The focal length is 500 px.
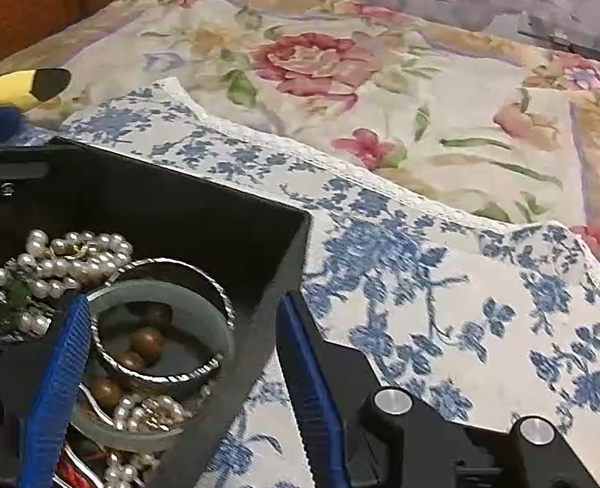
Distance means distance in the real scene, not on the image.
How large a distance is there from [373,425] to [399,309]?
0.151 m

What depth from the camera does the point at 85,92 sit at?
0.778m

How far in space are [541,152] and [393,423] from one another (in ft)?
2.822

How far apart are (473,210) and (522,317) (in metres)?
0.495

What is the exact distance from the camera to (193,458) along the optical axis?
0.143 meters

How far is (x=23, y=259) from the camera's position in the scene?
191mm

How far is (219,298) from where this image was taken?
0.686 feet

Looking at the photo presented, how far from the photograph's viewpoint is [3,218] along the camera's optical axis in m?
0.191

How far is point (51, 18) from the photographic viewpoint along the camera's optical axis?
1037 millimetres

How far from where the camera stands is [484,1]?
5.504 ft

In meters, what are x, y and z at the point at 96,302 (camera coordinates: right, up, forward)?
(-0.079, -0.025, 0.185)

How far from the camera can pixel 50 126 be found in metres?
0.682

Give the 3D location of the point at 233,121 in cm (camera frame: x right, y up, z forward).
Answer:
(-10.5, 19.7, 78.7)

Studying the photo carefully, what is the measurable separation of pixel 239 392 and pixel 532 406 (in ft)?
0.419

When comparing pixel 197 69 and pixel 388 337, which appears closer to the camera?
pixel 388 337

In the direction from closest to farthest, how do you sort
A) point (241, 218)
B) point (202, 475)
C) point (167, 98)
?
point (202, 475)
point (241, 218)
point (167, 98)

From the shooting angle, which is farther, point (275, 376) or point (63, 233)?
point (63, 233)

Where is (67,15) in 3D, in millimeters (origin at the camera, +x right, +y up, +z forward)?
(-582, 585, 1088)

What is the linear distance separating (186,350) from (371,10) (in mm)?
1180

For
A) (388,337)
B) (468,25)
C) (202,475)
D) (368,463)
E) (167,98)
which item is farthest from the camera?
(468,25)

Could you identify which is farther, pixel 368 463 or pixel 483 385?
pixel 483 385

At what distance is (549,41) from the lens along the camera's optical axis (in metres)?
1.692

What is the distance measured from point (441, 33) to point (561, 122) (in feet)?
1.281
